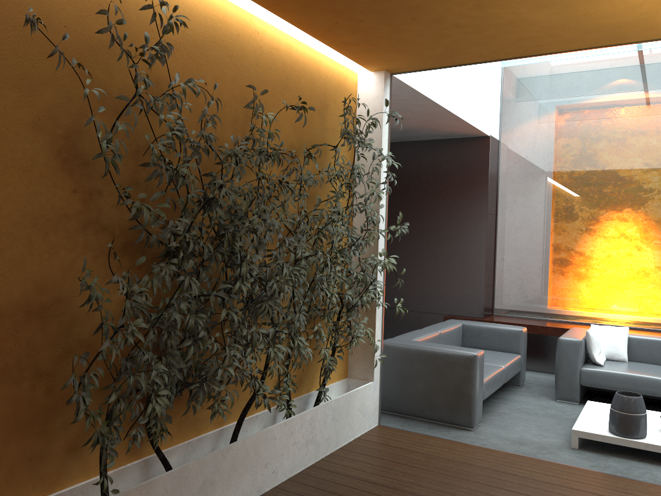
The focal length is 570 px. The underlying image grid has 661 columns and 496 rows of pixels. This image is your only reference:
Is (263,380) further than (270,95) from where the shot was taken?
No

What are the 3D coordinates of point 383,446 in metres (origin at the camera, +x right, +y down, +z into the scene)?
(0.41, 1.52, 4.38)

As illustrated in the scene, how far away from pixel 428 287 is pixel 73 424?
19.2ft

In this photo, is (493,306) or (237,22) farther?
(493,306)

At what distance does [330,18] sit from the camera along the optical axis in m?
3.68

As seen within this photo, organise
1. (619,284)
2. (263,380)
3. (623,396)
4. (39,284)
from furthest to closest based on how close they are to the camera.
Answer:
(619,284)
(623,396)
(263,380)
(39,284)

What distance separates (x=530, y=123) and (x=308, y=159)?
4.77 meters

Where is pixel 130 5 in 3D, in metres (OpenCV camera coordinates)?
(-0.99, -1.20, 2.83)

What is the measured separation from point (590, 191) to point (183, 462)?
241 inches

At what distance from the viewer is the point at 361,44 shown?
4.16 meters

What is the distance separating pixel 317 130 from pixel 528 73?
4.57 metres

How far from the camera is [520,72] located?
25.5 ft

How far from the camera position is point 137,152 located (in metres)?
2.91

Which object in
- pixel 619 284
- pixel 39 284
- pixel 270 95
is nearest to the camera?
pixel 39 284

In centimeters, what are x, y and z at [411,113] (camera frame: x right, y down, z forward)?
(90, -149, 633)

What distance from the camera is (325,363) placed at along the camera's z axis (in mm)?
4173

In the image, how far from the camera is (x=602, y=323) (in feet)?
23.7

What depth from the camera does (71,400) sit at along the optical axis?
2.11 metres

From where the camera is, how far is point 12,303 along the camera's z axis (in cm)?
238

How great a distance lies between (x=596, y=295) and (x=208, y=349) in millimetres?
5757

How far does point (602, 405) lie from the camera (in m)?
5.21

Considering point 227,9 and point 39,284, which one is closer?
point 39,284

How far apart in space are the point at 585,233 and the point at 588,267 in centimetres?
43
